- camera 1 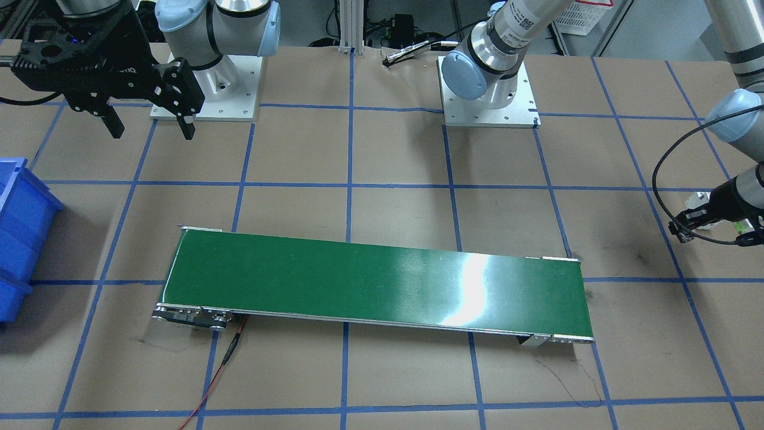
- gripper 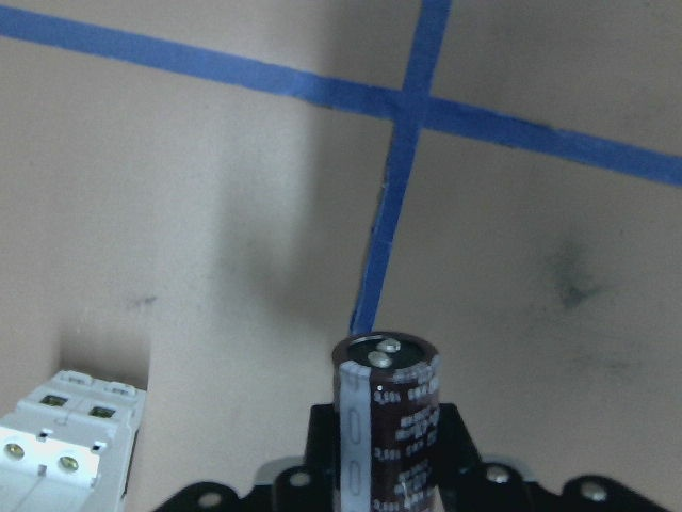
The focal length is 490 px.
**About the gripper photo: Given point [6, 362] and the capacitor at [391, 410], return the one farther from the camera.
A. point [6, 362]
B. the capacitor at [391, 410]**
A

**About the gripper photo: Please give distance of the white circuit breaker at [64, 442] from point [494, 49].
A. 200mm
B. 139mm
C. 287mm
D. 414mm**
A

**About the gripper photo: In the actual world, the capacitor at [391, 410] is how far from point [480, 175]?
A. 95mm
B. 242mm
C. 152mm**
A

